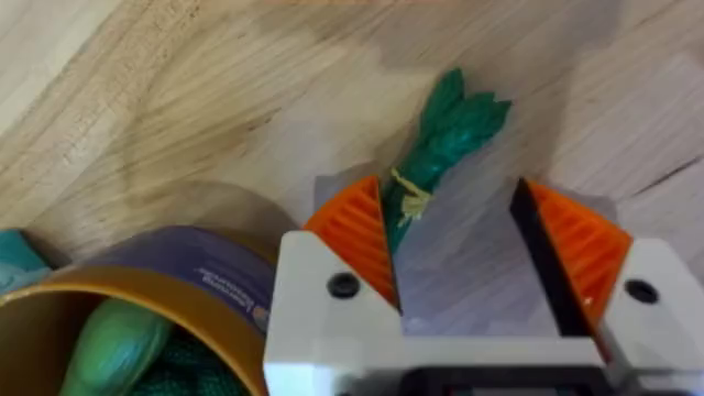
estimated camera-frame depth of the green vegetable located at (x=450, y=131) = 17.6 centimeters
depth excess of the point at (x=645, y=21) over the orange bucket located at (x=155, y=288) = 5.2 centimeters
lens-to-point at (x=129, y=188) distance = 22.7 centimeters
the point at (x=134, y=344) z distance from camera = 16.0 centimeters
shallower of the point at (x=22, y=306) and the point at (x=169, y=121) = the point at (x=22, y=306)
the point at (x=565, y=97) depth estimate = 18.9 centimeters
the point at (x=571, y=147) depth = 19.3 centimeters
